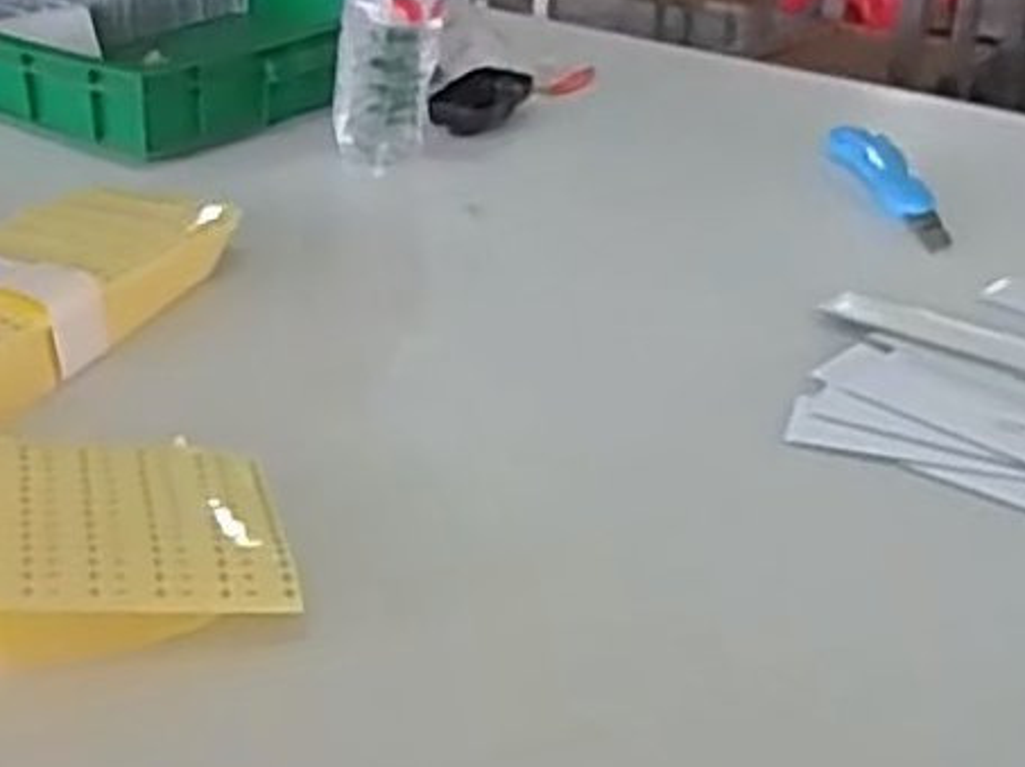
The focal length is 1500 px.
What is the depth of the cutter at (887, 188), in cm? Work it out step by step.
Edges: (830, 129), (951, 245)
Actual size parallel to the image plane ≈ 11.2 cm
Size in pixels = sqrt((951 - 830)^2 + (245 - 129)^2) = 168 px
Depth = focal length * actual size / size in pixels = 1500 * 11.2 / 168 = 100.0 cm
